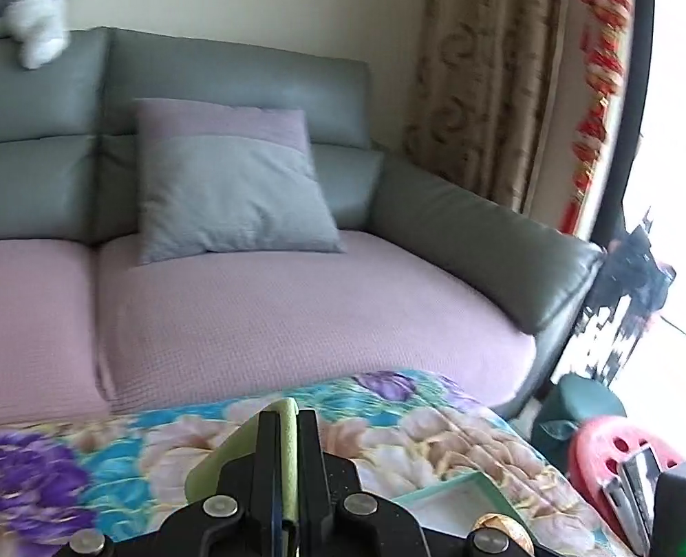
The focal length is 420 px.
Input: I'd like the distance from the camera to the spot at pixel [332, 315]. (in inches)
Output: About 25.1 in
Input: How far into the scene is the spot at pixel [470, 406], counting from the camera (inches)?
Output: About 19.6 in
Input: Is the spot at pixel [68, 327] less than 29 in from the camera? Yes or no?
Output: Yes
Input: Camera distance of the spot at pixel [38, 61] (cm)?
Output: About 65.5 cm
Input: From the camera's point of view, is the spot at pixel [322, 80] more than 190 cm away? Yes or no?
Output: No
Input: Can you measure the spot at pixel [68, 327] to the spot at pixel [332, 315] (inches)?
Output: About 15.2 in
